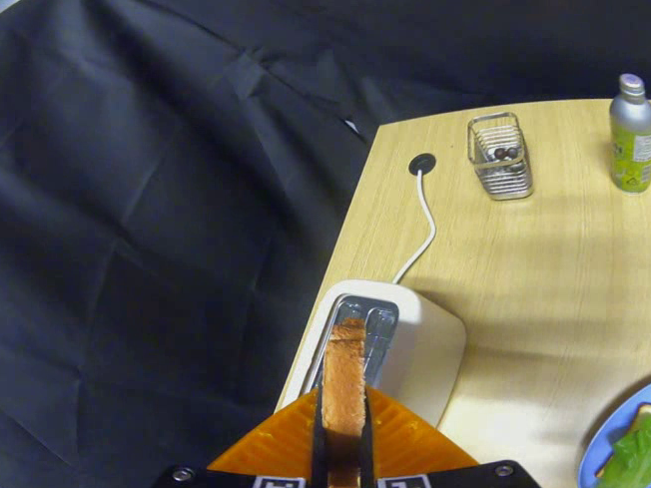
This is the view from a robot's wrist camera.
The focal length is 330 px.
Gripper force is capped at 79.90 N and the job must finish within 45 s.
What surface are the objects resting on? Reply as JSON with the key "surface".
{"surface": "light wood-grain table"}
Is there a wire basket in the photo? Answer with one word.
Yes
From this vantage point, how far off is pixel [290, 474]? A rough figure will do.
7 cm.
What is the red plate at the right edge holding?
The plate is blue; it holds leafy greens.
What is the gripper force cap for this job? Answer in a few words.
79.90 N
